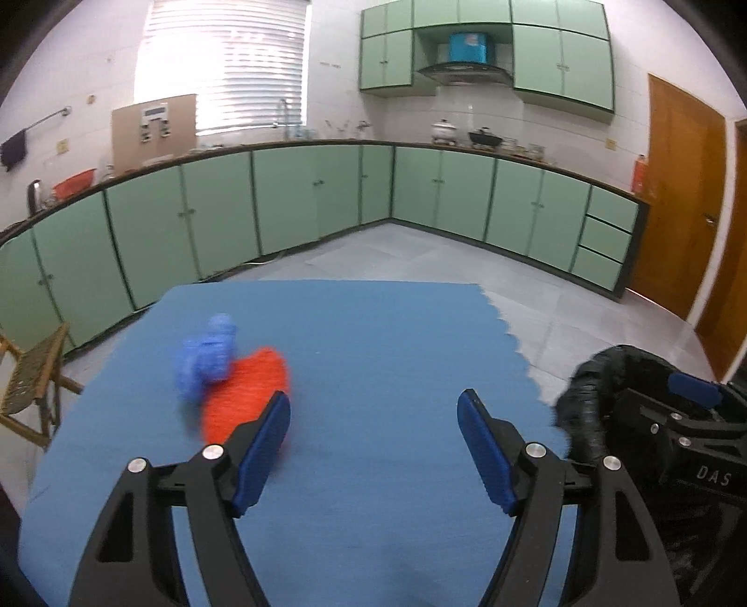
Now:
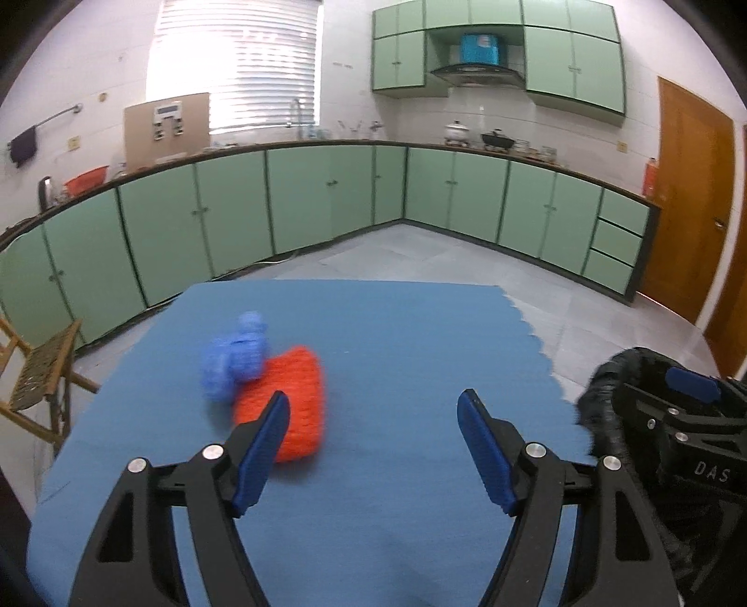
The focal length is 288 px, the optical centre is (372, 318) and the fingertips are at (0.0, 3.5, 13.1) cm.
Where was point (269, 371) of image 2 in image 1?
[236, 372]
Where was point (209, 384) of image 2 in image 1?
[181, 385]
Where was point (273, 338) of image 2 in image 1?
[243, 339]
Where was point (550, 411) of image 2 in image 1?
[525, 412]
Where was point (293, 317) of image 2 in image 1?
[266, 318]
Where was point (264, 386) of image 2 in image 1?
[231, 387]
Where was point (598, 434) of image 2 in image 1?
[576, 436]
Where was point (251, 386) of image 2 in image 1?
[219, 387]
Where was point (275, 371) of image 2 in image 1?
[241, 372]
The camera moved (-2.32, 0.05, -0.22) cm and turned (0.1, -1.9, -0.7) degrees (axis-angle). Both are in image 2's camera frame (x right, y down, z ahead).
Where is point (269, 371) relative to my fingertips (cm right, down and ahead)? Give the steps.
Same point in image 1: (236, 372)
Lens distortion: too large to triangulate
Depth by eye: about 24.1 cm
Right of the camera: about -9.2 cm
Down from the camera: about 4.8 cm
From the fingertips = (right, down, depth) - fingertips = (-9.2, 4.8, 24.1) - (0.0, 3.5, 13.1) = (-9.2, 1.3, 11.0) cm
Would the fingertips close on that exact spot? no
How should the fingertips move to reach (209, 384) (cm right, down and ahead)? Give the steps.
Same point in image 1: (181, 385)
Lens distortion: too large to triangulate
Depth by eye: about 21.5 cm
Right of the camera: about -14.1 cm
Down from the camera: about 5.7 cm
From the fingertips = (right, down, depth) - fingertips = (-14.1, 5.7, 21.5) - (0.0, 3.5, 13.1) = (-14.1, 2.2, 8.4) cm
Would the fingertips close on that exact spot? no
